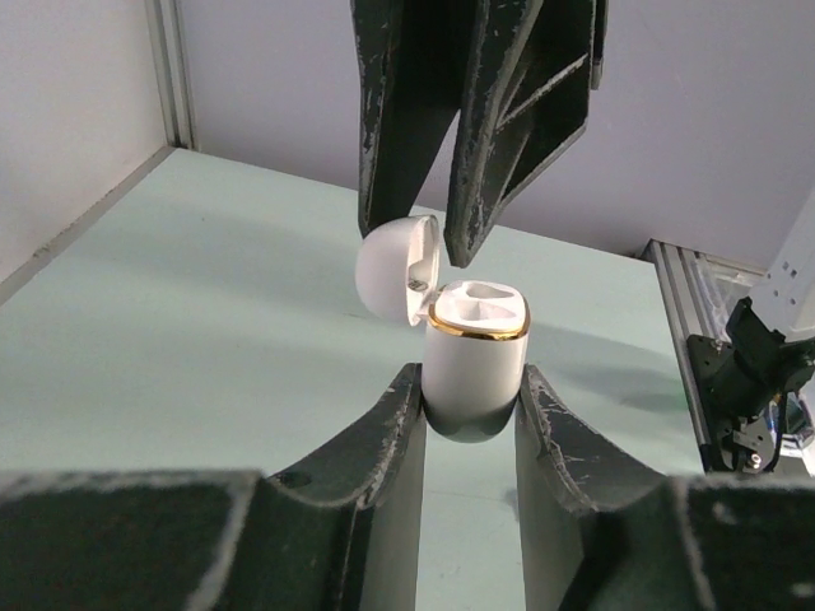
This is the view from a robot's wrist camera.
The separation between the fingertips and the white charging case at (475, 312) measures 0.04 metres.
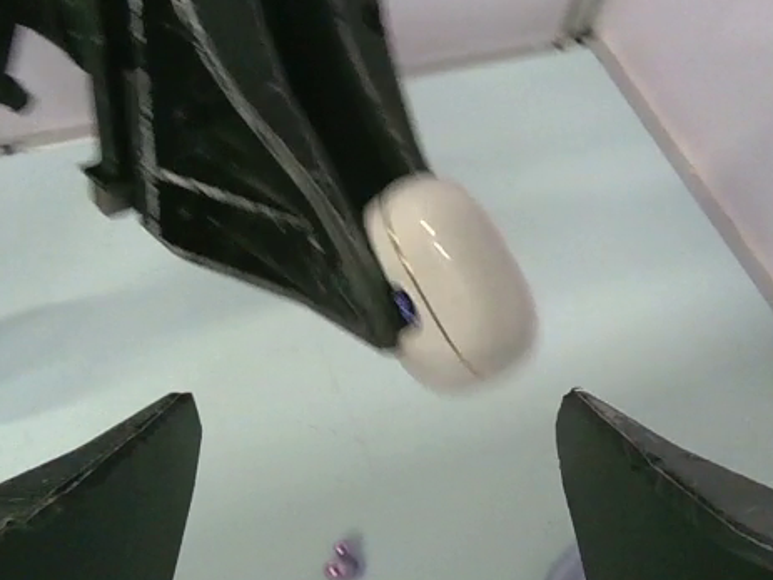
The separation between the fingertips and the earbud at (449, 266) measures 0.04 metres.
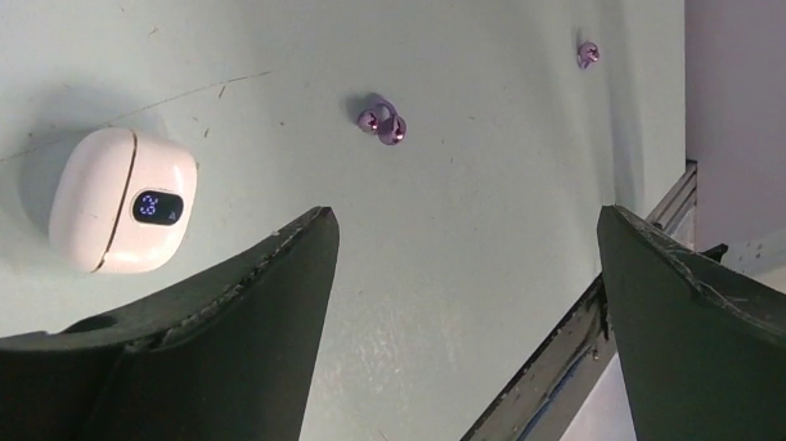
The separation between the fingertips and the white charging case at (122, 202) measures 0.13 metres.
